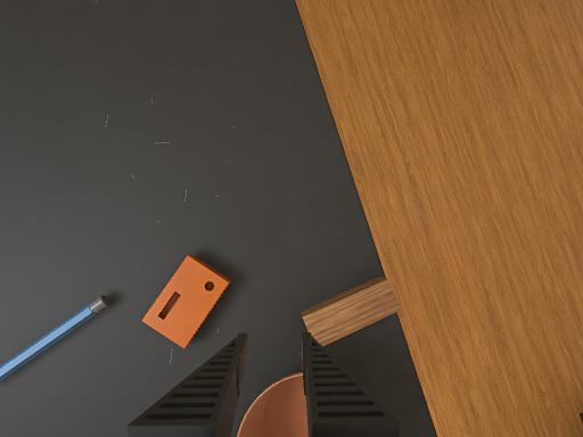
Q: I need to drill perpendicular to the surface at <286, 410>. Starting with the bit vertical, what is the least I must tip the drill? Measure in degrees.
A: 0
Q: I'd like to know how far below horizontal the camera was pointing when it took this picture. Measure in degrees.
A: 84
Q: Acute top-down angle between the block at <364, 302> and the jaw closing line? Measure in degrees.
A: 22
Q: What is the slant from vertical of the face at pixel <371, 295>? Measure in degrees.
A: 90
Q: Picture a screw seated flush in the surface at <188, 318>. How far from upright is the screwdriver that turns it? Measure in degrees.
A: 0
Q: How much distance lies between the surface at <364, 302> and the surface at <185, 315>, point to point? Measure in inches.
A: 6
